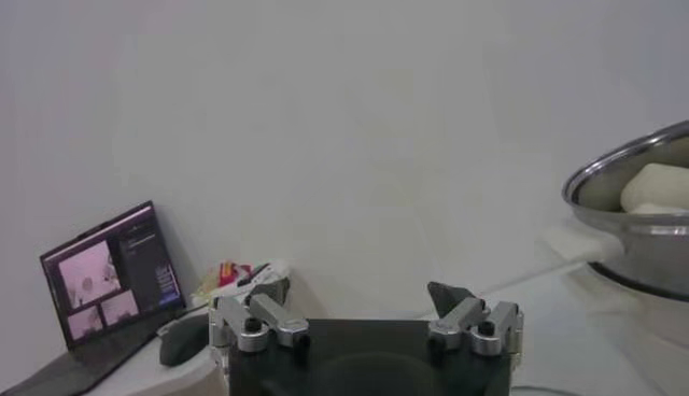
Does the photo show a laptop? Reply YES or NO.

YES

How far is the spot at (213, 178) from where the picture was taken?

That's 0.75 meters.

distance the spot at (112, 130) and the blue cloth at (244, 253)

This photo doesn't show any blue cloth.

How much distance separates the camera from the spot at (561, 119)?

I'd estimate 0.61 meters.

